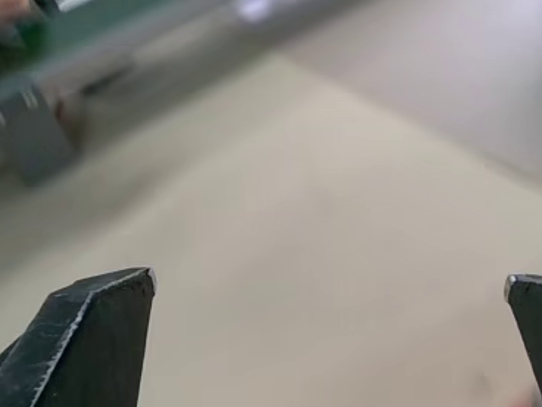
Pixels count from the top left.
The surface at (112,177) sits 15.2 in from the camera.
From the surface at (36,354) to the surface at (176,167) it is 12.5 in.
Of the two, the surface at (127,233) and the surface at (36,354), the one nearest the camera is the surface at (36,354).
Measured from the camera, the surface at (168,155) is 15.3 in away.
The direct distance between the surface at (53,75) and the surface at (168,155) works out to 3.3 in.
From the look of it, the surface at (128,129) is 16.9 in from the camera.
